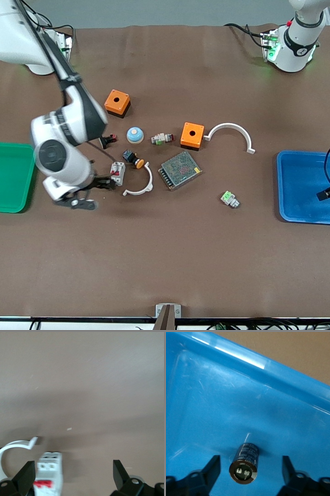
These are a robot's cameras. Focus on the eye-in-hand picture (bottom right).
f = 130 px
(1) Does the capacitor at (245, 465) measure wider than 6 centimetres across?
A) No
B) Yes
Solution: A
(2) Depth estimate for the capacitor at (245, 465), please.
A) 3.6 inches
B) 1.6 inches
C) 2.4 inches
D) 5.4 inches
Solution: D
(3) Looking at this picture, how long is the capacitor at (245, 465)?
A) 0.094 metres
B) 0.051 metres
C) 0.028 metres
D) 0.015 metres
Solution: B
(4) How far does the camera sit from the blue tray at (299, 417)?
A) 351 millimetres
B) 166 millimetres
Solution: B
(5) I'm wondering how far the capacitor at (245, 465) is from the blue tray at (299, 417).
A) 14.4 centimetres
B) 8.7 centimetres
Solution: B
